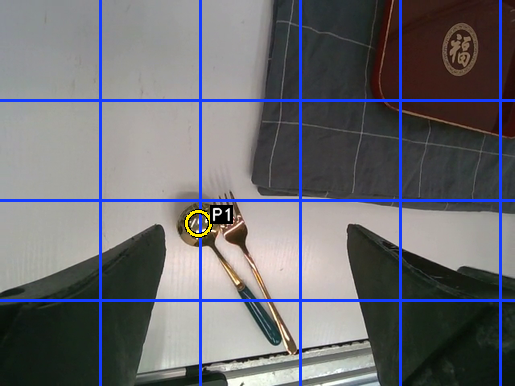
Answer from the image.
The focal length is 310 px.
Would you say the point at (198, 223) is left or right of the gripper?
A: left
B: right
A
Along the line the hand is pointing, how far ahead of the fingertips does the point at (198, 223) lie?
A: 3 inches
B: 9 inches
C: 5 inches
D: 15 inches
A
